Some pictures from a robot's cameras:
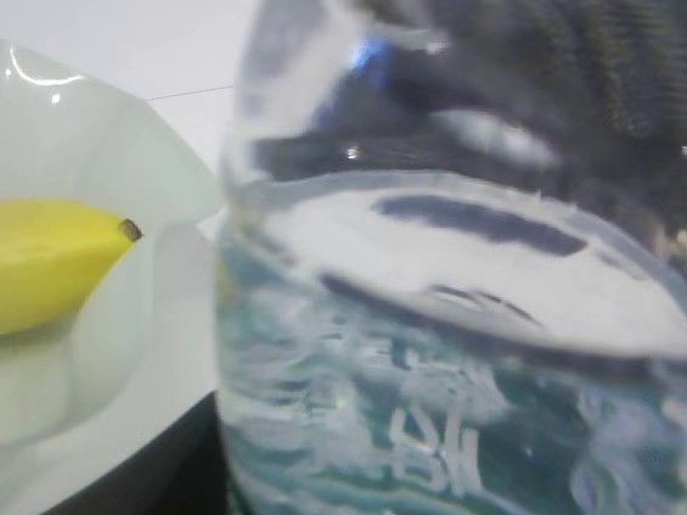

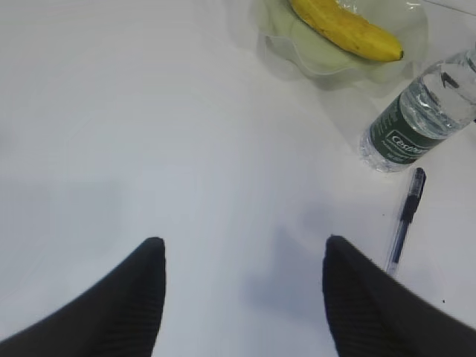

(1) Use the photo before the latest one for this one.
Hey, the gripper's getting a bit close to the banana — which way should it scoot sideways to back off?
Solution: right
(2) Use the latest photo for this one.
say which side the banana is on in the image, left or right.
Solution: right
